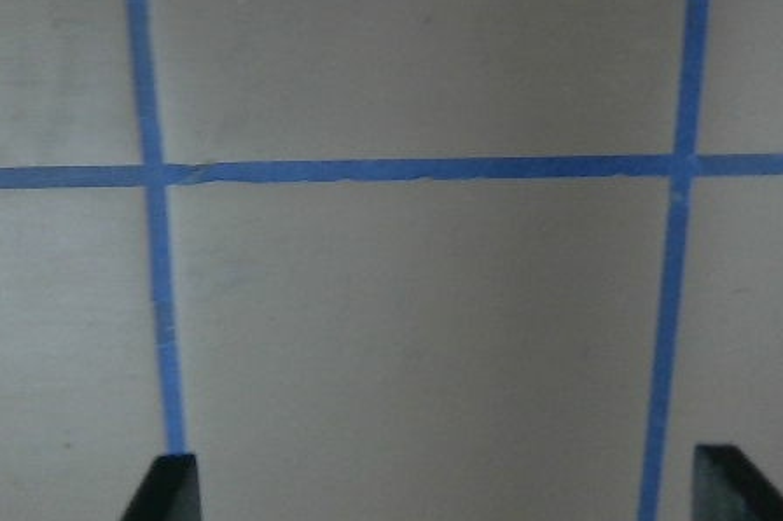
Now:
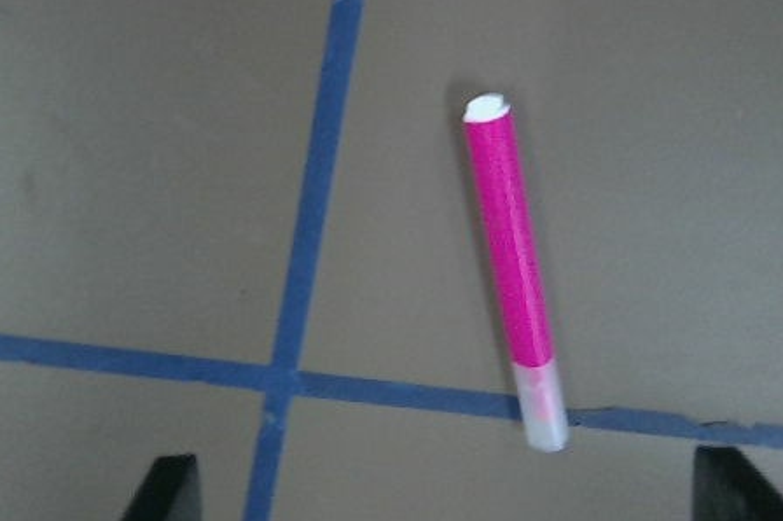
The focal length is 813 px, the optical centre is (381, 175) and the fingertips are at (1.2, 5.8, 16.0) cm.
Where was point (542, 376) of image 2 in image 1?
out of view
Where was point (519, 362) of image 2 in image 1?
out of view
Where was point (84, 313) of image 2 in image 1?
[525, 132]
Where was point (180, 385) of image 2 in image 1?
[604, 180]
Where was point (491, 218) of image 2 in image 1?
out of view
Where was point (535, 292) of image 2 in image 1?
out of view
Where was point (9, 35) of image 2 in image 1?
out of view
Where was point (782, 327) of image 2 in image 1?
out of view
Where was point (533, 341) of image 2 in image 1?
out of view
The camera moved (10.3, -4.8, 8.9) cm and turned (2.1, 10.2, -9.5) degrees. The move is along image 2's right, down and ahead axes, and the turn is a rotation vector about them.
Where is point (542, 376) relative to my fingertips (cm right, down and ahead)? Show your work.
In image 1: out of view, so can't triangulate
Depth by eye ≈ 29.4 cm
Right of the camera = (x - centre x) × depth / focal length = (542 - 381) × 29.4 / 813 = 5.8 cm
Down from the camera = (y - centre y) × depth / focal length = (376 - 175) × 29.4 / 813 = 7.3 cm
Offset = (right, down, depth) - fingertips = (5.8, 7.3, 29.4) - (1.2, 5.8, 16.0) = (4.6, 1.5, 13.4) cm
Between the fingers? no
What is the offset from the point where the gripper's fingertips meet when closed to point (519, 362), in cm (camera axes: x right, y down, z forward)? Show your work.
In image 1: out of view, so can't triangulate
Depth by eye ≈ 29.4 cm
Right of the camera = (x - centre x) × depth / focal length = (519 - 381) × 29.4 / 813 = 5.0 cm
Down from the camera = (y - centre y) × depth / focal length = (362 - 175) × 29.4 / 813 = 6.8 cm
Offset = (right, down, depth) - fingertips = (5.0, 6.8, 29.4) - (1.2, 5.8, 16.0) = (3.8, 1.0, 13.4) cm
Between the fingers? no
